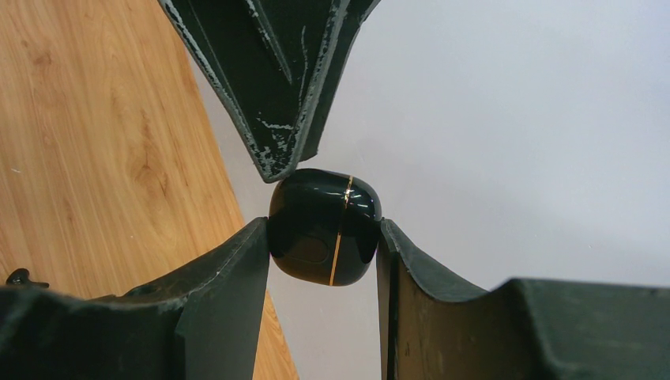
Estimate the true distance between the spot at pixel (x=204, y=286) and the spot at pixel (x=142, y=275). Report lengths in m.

0.379

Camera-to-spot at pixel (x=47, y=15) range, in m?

0.408

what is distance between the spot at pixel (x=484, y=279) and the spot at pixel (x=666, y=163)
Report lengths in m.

0.233

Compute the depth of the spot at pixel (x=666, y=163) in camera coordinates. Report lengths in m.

0.367

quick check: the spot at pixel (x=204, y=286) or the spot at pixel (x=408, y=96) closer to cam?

spot at pixel (x=204, y=286)

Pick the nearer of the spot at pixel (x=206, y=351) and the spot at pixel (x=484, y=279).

spot at pixel (x=206, y=351)

